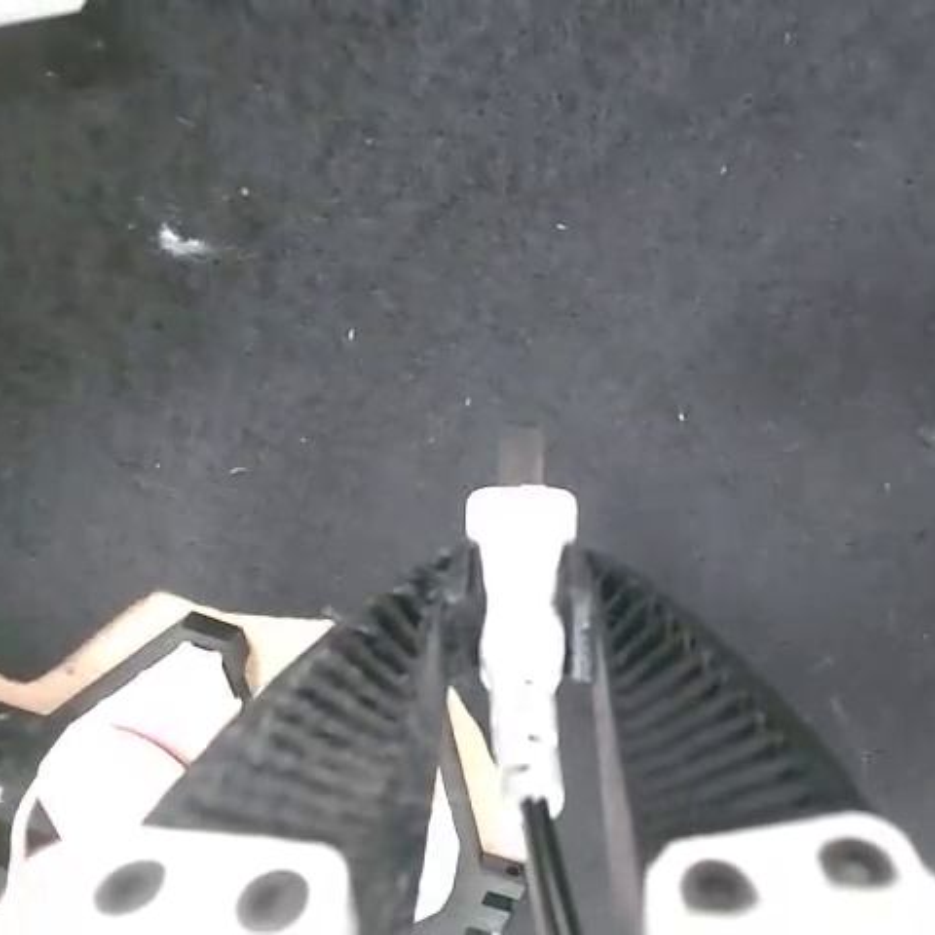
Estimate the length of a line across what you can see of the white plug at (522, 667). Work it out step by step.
Actual size ≈ 4.3 cm
Edges: (522, 486), (522, 799)
Size in pixels = 799 - 486 = 313 px
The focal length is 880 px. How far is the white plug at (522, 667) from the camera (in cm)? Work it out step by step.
Distance from the camera = focal length * actual size / size in pixels = 880 * 4.3 / 313 = 12.1 cm
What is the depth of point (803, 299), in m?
0.173
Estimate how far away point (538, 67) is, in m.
0.156
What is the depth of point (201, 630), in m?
0.220
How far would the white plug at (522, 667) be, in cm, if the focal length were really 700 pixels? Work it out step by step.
Distance from the camera = focal length * actual size / size in pixels = 700 * 4.3 / 313 = 9.6 cm
